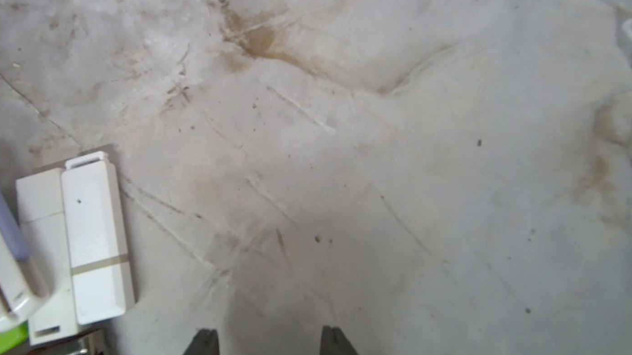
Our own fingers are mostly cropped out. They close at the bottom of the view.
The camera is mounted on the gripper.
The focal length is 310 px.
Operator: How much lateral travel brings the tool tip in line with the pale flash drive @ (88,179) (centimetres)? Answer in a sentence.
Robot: My estimate is 6.8 centimetres to the left.
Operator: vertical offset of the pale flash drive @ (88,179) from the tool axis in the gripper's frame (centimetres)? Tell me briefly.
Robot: Around 3.6 centimetres up, I think.
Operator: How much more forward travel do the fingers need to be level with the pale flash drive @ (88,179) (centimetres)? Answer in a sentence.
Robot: It's 3.5 centimetres.
